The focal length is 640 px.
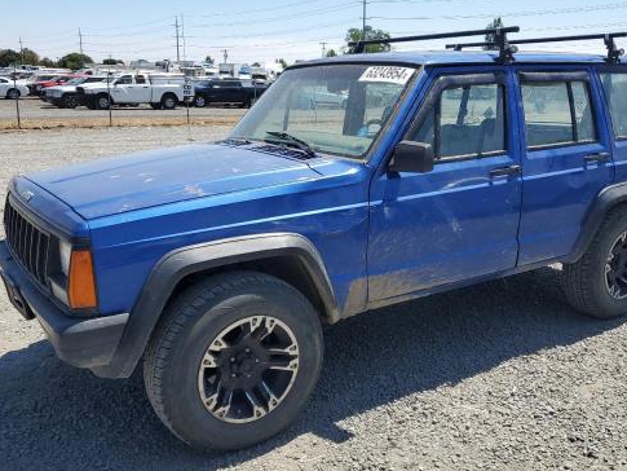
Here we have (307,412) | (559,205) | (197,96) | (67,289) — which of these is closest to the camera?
(67,289)

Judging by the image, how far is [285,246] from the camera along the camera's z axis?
311cm

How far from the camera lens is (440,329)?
4660mm

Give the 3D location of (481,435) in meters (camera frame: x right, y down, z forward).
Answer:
(0.88, 1.04, 3.27)

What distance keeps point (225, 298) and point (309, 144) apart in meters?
1.25

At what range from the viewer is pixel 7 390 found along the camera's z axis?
3.84 meters

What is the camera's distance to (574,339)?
4469 mm

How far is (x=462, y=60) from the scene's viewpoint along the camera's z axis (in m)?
3.83

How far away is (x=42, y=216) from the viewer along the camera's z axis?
10.3ft

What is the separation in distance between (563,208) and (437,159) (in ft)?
3.77

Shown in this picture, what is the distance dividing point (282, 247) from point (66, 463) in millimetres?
1470

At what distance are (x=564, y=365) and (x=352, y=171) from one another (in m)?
1.96

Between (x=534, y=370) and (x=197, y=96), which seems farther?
(x=197, y=96)

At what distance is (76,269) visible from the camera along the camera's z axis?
9.15ft

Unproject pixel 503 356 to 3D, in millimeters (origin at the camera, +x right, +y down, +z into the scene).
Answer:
(1275, 811, 4211)

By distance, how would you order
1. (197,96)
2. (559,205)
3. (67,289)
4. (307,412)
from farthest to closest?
(197,96) → (559,205) → (307,412) → (67,289)

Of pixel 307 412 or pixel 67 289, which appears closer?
pixel 67 289

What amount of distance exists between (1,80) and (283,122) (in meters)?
40.4

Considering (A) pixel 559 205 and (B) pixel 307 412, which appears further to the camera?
(A) pixel 559 205

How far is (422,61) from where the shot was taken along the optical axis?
3.72 metres

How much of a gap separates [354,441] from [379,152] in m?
1.53

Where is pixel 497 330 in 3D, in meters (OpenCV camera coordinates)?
(1.35, 0.70, 4.63)

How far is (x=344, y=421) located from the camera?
11.4 feet
